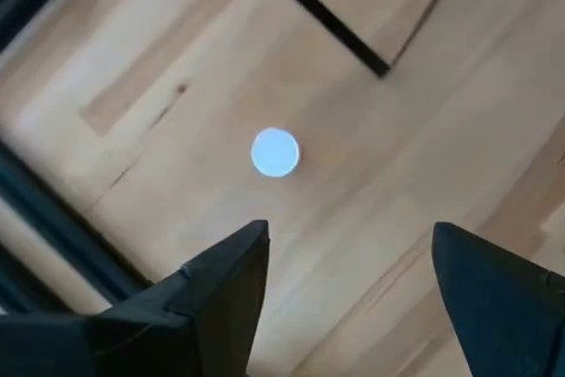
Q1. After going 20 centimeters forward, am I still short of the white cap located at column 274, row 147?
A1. no

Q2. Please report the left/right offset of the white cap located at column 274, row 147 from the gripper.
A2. left by 37 millimeters

